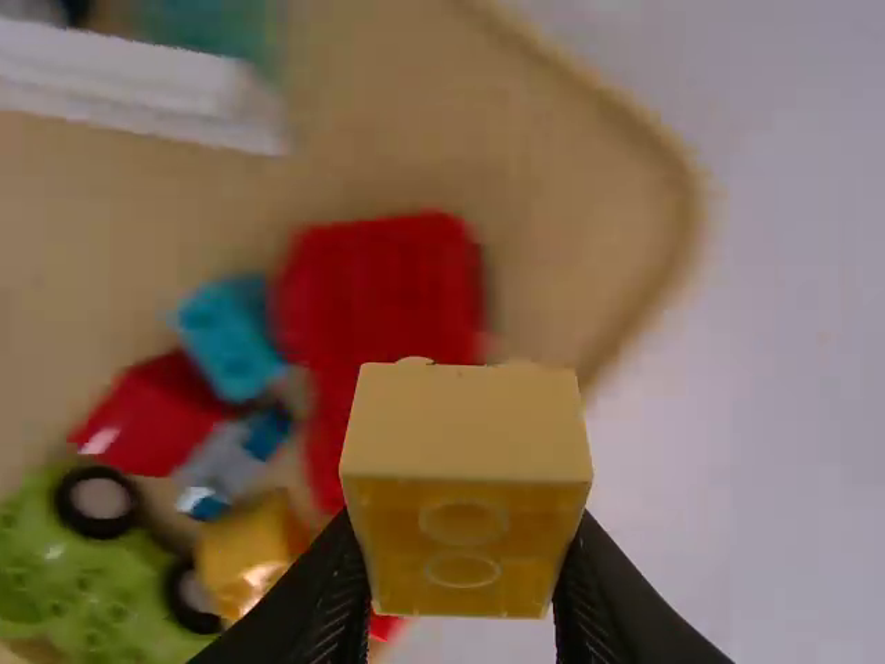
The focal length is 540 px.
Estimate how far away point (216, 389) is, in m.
0.169
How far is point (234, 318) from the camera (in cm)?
15.4
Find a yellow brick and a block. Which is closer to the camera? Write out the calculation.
Yellow brick: at (244, 552), depth: about 17.8 cm
Block: at (468, 471), depth: about 6.6 cm
Depths: 6.6 < 17.8
Answer: block
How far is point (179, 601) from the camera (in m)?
0.183
